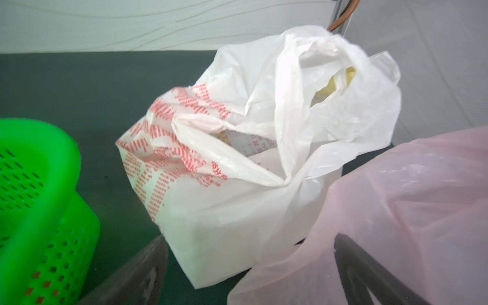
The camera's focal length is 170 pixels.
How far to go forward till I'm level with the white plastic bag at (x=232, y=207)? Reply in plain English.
Looking down the gripper's axis, the fingertips are behind the white plastic bag at (x=232, y=207) by 4.4 cm.
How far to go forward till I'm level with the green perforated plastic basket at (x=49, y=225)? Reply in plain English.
Looking down the gripper's axis, the fingertips are behind the green perforated plastic basket by 0.6 cm.
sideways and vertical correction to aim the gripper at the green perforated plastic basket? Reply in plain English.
Relative to where the gripper currently aims, the green perforated plastic basket lies 11.1 cm left and 0.9 cm up.
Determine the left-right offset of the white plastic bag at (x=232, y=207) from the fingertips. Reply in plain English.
The off-center distance of the white plastic bag at (x=232, y=207) from the gripper centerline is 1.0 cm left.
